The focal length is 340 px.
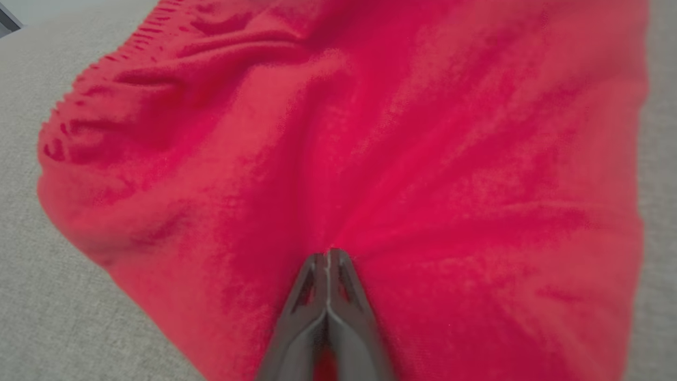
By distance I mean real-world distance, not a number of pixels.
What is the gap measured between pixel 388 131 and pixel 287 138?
0.108 feet

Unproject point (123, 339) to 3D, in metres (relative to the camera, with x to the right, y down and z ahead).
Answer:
(-0.071, 0.049, 0.105)

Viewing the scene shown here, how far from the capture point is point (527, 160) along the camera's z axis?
10.2 cm

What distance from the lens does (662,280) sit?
0.084 m

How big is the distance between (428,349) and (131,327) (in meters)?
0.094

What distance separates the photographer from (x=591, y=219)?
0.299 ft

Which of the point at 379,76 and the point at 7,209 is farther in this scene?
the point at 7,209

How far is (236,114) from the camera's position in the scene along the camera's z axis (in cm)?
11.2

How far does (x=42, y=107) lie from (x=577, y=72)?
0.292m

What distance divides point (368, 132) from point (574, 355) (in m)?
0.080

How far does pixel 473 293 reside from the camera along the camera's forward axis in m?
0.089

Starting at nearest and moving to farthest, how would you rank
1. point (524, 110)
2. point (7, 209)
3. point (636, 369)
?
point (636, 369) → point (524, 110) → point (7, 209)

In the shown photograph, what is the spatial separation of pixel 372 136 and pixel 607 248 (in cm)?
7.0

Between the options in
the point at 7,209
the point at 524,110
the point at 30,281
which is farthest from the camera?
the point at 7,209

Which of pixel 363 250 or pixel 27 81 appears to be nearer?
pixel 363 250

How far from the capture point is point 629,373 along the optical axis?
0.246 feet

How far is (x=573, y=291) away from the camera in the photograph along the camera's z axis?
8.3 centimetres

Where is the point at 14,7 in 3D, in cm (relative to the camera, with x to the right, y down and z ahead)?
(-74.6, -42.4, 72.5)

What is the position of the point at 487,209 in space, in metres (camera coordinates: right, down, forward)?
(0.042, 0.005, 0.097)

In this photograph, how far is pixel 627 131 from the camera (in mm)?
99

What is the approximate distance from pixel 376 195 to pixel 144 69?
0.082m

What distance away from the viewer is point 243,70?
11.6 centimetres

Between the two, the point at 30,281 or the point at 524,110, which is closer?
the point at 524,110
